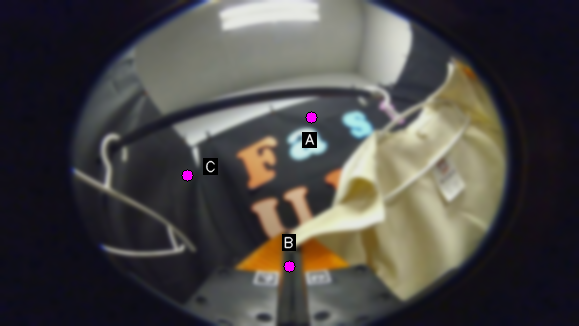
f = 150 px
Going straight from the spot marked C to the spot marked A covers 923 millimetres.
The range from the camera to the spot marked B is 76 millimetres.
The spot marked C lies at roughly 713 millimetres from the camera.
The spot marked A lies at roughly 953 millimetres from the camera.
